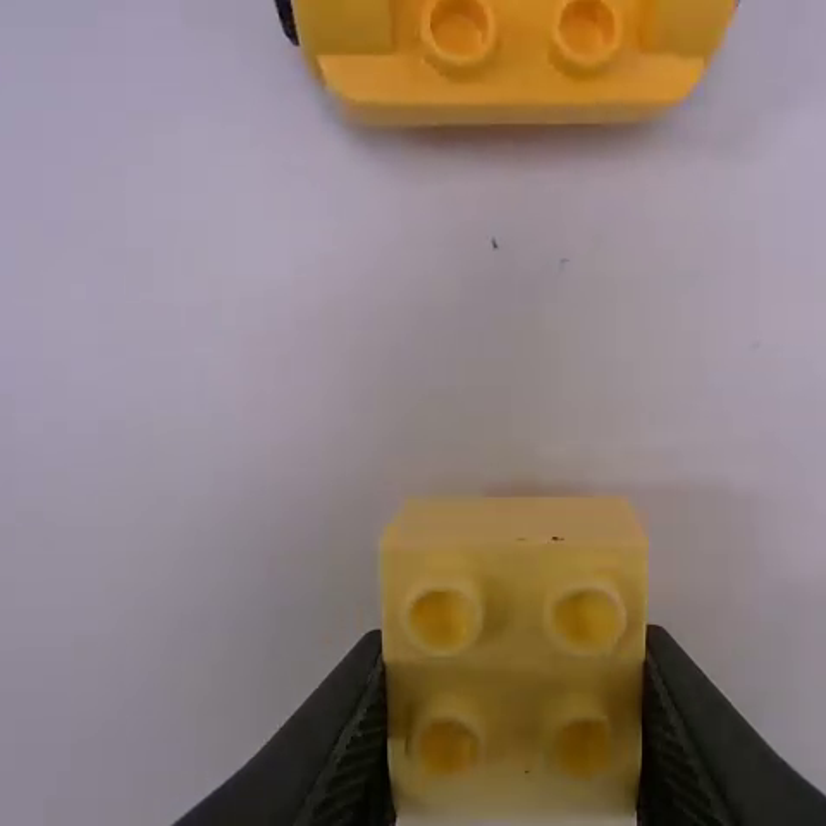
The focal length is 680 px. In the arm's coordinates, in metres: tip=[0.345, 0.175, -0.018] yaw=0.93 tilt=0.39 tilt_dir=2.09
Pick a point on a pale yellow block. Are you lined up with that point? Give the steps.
Pale yellow block: at (515, 690)
Spot straight below the gripper: (518, 668)
Offset right in the image ≈ -0.002 m
Offset up in the image ≈ 0.005 m (measured in the arm's xy plane; from this camera angle, the point appears below the landing spot)
Image right, in the arm's axes = (cos(yaw), sin(yaw)) = (cos(0.93), sin(0.93)) = (0.598, 0.802)
Image up, in the arm's axes = (-sin(yaw), cos(yaw)) = (-0.802, 0.598)
Move = offset right · image right + offset up · image up = -0.002 · (0.598, 0.802) + 0.005 · (-0.802, 0.598) = (-0.005, 0.001) m
Target = tip + move = (0.345, 0.175) + (-0.005, 0.001) = (0.340, 0.176) m
Length of the move = √((-0.005)² + 0.001²) = 0.005 m
Lined up (within 0.02 m)? 0.005 < 0.02, so yes
